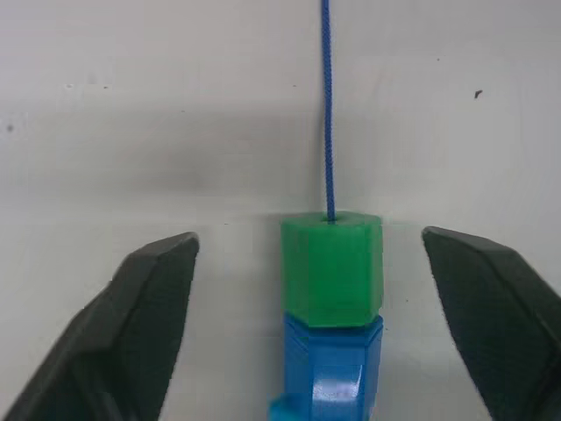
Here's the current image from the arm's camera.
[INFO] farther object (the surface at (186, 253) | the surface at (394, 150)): The surface at (394, 150)
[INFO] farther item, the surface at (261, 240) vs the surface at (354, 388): The surface at (261, 240)
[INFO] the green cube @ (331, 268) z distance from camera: 9.6cm
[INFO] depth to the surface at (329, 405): 9.9cm
